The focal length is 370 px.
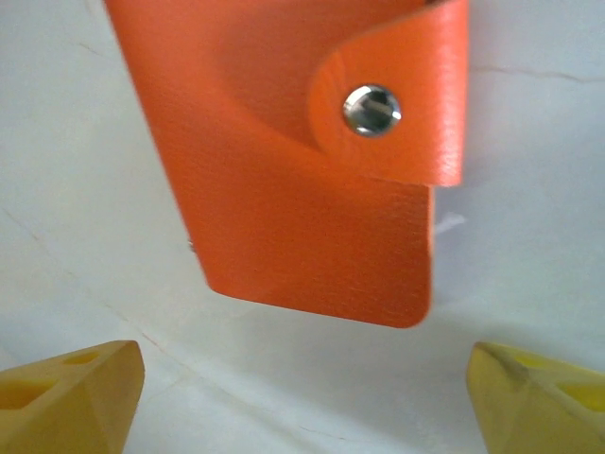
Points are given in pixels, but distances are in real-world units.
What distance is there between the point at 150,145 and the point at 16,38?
54 mm

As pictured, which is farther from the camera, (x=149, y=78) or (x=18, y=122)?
(x=18, y=122)

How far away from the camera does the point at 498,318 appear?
0.10m

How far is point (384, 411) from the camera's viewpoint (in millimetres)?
143

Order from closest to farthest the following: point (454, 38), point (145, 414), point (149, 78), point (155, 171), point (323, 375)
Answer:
point (454, 38) < point (149, 78) < point (155, 171) < point (323, 375) < point (145, 414)

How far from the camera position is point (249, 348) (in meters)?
0.16

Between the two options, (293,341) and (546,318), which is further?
(293,341)

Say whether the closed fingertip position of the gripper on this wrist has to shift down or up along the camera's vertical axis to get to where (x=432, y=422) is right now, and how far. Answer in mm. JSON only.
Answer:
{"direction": "down", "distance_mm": 38}

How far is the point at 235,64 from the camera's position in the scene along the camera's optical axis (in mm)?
77

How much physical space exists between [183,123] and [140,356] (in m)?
0.06

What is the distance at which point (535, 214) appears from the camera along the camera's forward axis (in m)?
0.08

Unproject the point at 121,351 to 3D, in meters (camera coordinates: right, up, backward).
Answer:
(-0.041, -0.028, -0.084)

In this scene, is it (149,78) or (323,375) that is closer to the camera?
(149,78)

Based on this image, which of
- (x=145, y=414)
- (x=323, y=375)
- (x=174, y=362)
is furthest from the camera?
(x=145, y=414)

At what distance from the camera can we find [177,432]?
0.783 ft

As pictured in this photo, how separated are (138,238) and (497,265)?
0.12m

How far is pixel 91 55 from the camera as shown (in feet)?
0.36

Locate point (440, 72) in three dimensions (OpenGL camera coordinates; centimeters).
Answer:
(2.3, 2.6, -6.1)

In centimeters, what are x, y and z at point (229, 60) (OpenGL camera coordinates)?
(-1.5, 3.5, -7.7)

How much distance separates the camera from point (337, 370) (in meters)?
0.14

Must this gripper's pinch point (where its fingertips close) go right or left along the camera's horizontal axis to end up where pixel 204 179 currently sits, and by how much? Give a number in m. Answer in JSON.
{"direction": "left", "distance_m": 0.027}

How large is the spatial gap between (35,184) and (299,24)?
0.468 ft

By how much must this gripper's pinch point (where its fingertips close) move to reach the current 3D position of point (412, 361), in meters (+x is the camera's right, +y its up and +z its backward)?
(0.036, -0.011, -0.029)

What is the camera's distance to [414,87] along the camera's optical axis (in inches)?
2.49

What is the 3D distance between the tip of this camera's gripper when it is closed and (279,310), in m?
0.04

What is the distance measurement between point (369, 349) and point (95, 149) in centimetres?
11.8

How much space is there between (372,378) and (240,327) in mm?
55
